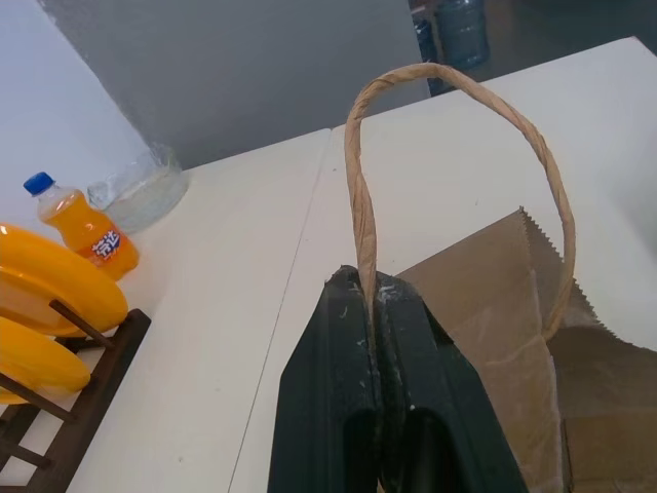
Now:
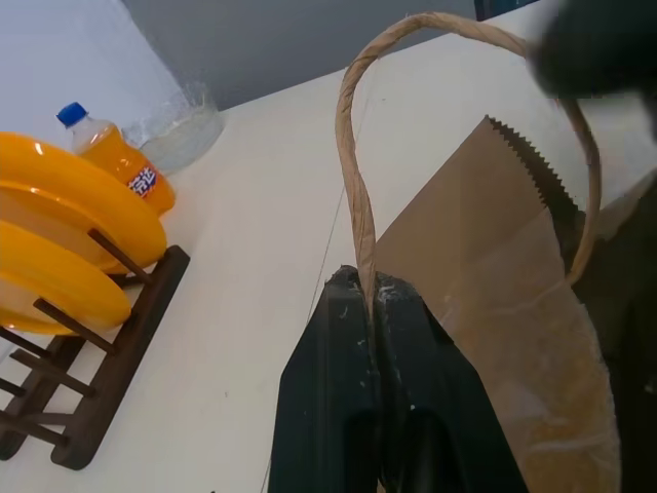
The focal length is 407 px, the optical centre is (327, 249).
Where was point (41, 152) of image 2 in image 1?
[6, 232]
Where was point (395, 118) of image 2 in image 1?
[344, 186]
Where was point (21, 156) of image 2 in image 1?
out of view
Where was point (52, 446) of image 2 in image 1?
out of view
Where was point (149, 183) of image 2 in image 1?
[113, 245]
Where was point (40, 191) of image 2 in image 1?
[5, 268]
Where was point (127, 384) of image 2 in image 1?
[83, 452]
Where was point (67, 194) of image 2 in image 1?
[29, 269]
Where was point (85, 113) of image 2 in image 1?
[52, 182]
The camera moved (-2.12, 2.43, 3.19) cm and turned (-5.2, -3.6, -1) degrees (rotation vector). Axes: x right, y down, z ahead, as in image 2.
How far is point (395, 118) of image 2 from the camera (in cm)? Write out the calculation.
Same point in image 1: (344, 186)
Lens distortion: small
With the camera's turn undone = (344, 186) rotated by (5.2, 3.6, 1) degrees = (372, 148)
Parallax in y = 148 - 118 = 30 px
Pixels from centre = 148 - 249 = -101 px
Depth = (focal length · move down - pixels from centre · move ahead) / parallax = (407 · 2.43 - (-101) · 3.19) / 30 = (989.01 - (-322.19)) / 30 = 1311.2 / 30 = 43.7 cm
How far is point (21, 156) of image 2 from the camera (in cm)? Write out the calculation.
Same point in image 1: out of view, so can't triangulate
Depth by eye ≈ 28.8 cm
